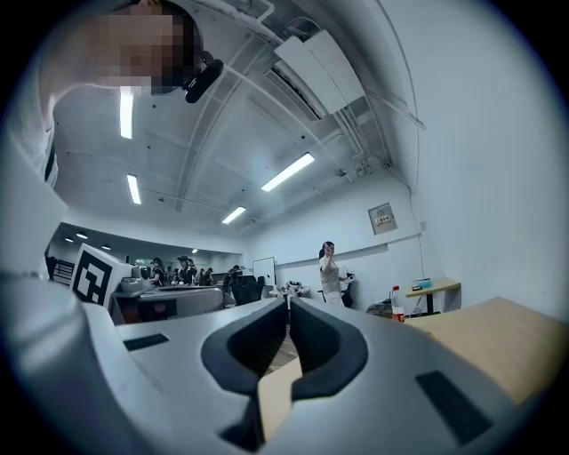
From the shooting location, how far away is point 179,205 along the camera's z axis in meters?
3.770

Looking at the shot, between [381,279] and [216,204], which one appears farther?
[216,204]

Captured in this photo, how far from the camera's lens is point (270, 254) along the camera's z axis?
4467mm

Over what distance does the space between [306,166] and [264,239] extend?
2971 mm

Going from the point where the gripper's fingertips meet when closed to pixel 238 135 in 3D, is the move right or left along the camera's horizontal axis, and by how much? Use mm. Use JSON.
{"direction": "left", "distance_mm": 869}

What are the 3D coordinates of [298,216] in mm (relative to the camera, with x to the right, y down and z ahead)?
(337, -408, 3884)

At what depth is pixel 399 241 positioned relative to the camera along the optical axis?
204.3 cm

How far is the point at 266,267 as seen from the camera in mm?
4288

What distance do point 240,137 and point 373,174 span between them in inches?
112.56

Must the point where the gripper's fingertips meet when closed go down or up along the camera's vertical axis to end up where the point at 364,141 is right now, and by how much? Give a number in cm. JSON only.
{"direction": "up", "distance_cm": 163.3}

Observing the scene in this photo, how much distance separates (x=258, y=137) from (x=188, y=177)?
2.009 meters

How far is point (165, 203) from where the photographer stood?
11.955 feet

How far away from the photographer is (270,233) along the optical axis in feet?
15.205

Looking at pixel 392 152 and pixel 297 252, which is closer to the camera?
pixel 392 152

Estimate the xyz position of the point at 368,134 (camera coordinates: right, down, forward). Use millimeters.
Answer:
(1460, -1714, 1871)

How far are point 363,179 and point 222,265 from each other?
19.113ft

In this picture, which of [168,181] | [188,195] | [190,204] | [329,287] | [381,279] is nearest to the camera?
[329,287]

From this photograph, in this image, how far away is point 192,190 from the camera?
3.105 m

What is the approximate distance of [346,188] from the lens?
297.3 cm

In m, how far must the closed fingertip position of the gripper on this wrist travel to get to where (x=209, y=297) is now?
0.118

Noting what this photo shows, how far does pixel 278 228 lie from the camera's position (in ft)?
14.400

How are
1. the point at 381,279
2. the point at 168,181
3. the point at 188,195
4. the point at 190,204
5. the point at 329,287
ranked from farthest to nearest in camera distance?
the point at 190,204
the point at 188,195
the point at 168,181
the point at 381,279
the point at 329,287

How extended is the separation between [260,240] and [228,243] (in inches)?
51.42

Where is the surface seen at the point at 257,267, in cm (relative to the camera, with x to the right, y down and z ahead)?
(-105.3, 135.1, 464.0)

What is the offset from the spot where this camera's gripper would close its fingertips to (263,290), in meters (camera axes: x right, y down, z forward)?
(-0.764, 1.941, 4.098)

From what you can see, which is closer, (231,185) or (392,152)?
(392,152)

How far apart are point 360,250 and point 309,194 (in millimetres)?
1855
